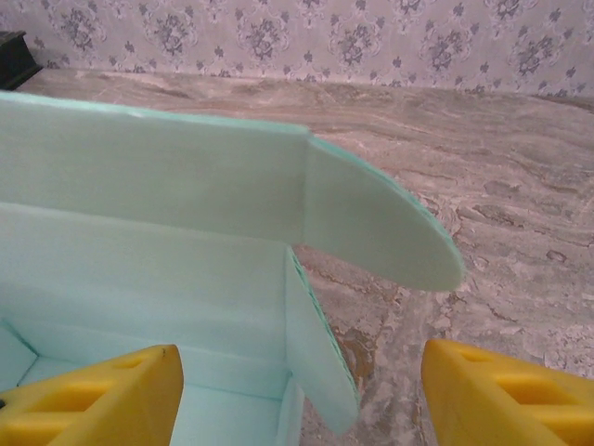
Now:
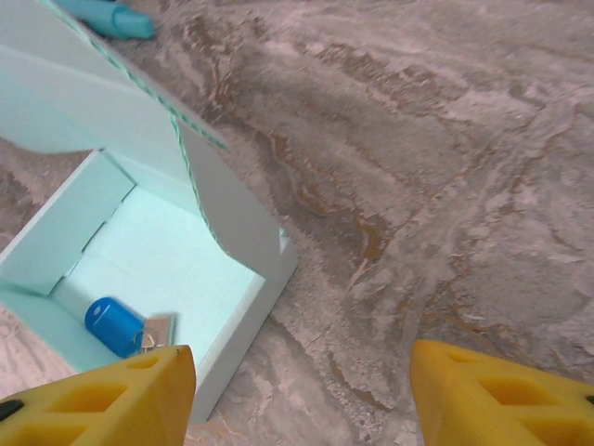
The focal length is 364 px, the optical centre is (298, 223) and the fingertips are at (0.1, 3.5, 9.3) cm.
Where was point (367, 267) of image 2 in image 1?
[365, 385]
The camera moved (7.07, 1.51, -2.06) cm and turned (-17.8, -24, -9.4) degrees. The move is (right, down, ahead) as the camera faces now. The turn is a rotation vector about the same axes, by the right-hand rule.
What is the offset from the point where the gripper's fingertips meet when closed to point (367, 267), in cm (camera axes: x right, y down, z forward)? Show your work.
In image 1: (365, 385)
Lens distortion: small
Without the rotation = (365, 385) rotated by (17.8, 24, 9.4) degrees = (509, 299)
Disparity in x = 509 - 367 = 142 px
Pixels from centre = 509 - 298 = 211 px
Depth = (focal length * move right - pixels from centre * move ahead) / disparity = (364 * 7.07 - 211 * (-2.06)) / 142 = (2573.48 - (-434.66)) / 142 = 3008.14 / 142 = 21.2 cm
Right of the camera = (x - centre x) * depth / focal length = (367 - 298) * 21.2 / 364 = 4.0 cm
Down from the camera = (y - centre y) * depth / focal length = (267 - 223) * 21.2 / 364 = 2.6 cm
Offset = (right, down, depth) - fingertips = (4.0, 2.6, 21.2) - (0.1, 3.5, 9.3) = (3.9, -0.9, 11.9) cm
If I closed now, would that point be between the fingertips? no
